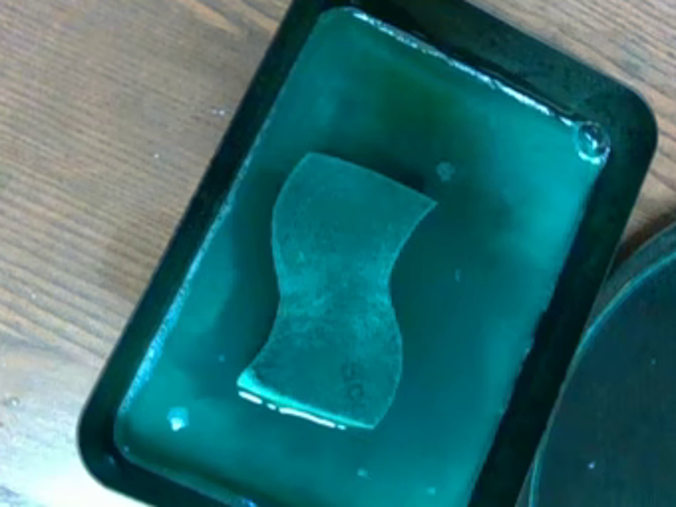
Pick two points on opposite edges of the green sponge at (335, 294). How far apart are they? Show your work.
True span ≈ 11.7 cm
Opposite edges: (310, 419), (362, 168)
Span in the image = √((362 − 310)² + (419 − 168)²) = 256 px
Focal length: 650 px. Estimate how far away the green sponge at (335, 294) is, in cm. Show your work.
Depth = focal length × true span ÷ span in the image = 650 × 11.7 ÷ 256 = 29.7 cm
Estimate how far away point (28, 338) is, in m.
0.298
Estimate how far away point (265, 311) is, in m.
0.313
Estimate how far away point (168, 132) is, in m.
0.316
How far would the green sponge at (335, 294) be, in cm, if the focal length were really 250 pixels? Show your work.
Depth = focal length × true span ÷ span in the image = 250 × 11.7 ÷ 256 = 11.4 cm
